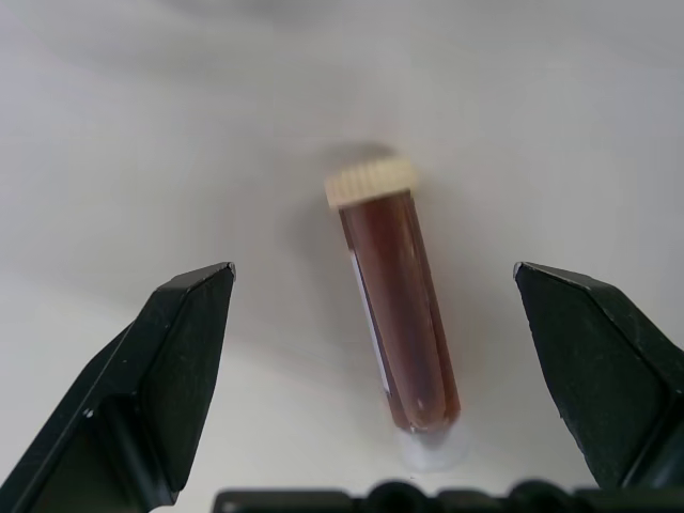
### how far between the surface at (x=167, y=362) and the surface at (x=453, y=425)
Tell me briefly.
It comes to 0.125 m.

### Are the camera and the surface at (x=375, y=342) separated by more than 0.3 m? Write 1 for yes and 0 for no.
0

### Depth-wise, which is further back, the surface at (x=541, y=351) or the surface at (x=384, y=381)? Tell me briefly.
It would be the surface at (x=384, y=381).

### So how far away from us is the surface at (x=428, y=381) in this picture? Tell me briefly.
The camera is 0.148 m from the surface at (x=428, y=381).

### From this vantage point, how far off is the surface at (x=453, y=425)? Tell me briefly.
Depth: 0.159 m.

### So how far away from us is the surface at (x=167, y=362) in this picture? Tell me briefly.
Maybe 0.066 m.

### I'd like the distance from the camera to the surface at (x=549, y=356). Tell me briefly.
0.089 m, roughly.

